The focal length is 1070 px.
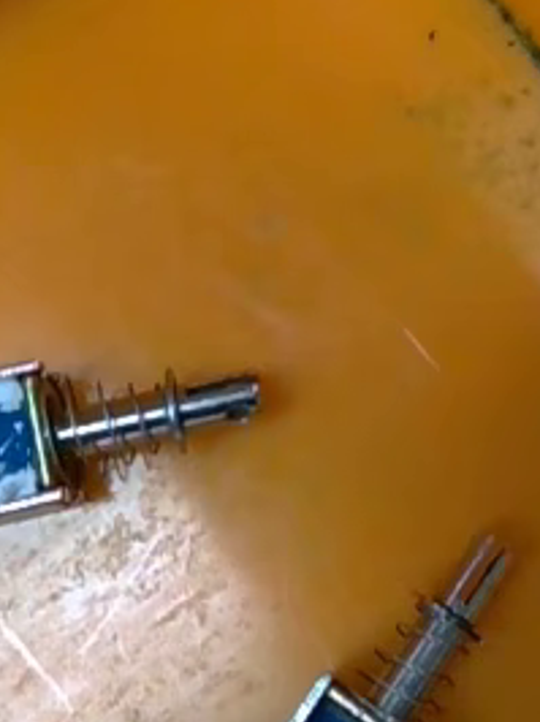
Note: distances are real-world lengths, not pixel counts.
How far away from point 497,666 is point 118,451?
51 mm

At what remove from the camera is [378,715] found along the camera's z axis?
0.357 ft

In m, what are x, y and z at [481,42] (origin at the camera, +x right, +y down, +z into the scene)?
(0.027, -0.040, 0.132)

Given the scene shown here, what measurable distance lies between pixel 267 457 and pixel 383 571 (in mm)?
19

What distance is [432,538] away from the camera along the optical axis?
0.12 meters

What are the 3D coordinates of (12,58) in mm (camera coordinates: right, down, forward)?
(-32, -38, 135)

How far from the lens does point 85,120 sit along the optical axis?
0.13 meters

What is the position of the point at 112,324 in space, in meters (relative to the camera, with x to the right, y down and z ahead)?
(-0.019, -0.004, 0.130)

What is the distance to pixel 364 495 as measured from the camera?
125 millimetres

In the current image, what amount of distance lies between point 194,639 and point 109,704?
12 millimetres

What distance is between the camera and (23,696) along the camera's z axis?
0.406 feet

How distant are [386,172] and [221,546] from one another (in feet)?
0.16

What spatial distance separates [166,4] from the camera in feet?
0.44

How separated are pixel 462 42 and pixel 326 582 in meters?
0.07

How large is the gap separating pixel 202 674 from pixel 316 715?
0.02m

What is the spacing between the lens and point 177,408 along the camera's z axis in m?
0.12

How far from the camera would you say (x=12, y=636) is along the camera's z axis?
0.12m

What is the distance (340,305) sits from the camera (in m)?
0.13
